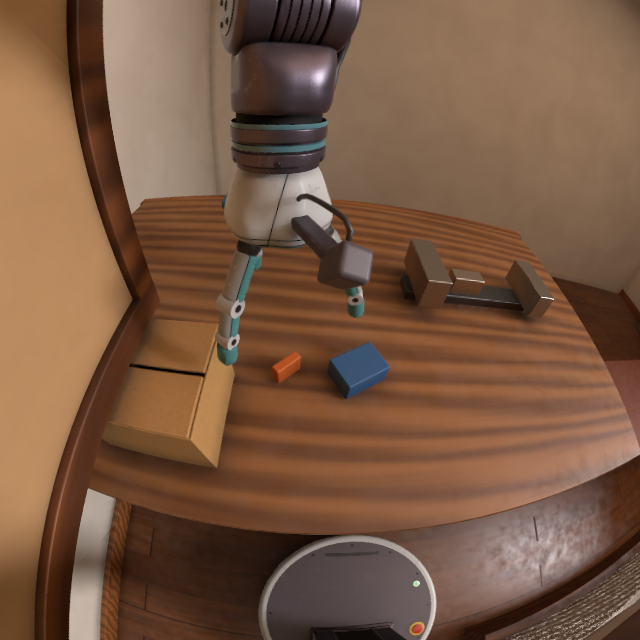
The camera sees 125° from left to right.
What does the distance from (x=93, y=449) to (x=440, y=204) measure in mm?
2158

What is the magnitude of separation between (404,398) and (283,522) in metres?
0.20

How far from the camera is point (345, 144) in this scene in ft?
5.14

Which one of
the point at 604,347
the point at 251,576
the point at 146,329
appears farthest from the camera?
the point at 604,347

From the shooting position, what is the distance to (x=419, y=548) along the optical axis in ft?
2.71

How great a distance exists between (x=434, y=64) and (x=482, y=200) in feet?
3.33

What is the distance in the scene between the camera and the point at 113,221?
182mm

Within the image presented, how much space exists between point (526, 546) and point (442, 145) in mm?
2220

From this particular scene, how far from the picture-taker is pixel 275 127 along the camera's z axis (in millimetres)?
128

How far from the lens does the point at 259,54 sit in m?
0.10

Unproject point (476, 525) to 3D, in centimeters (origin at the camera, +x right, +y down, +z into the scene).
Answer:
(64.1, 84.1, 87.2)

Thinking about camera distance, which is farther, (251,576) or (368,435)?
(251,576)

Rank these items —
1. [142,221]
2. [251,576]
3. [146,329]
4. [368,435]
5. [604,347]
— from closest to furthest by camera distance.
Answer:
[146,329] → [368,435] → [142,221] → [251,576] → [604,347]

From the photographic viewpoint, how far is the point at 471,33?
0.93 meters

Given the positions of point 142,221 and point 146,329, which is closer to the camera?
point 146,329

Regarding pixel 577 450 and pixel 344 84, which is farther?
pixel 344 84

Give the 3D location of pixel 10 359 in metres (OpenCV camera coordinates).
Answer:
(-0.175, 0.022, 0.098)

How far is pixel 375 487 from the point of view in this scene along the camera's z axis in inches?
10.46

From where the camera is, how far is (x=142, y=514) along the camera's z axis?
0.81 m

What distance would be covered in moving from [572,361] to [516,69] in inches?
74.53

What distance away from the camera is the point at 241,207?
0.538ft

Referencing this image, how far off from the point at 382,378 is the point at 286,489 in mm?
174

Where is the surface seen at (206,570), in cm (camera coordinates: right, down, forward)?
(-40.3, 88.9, 71.6)
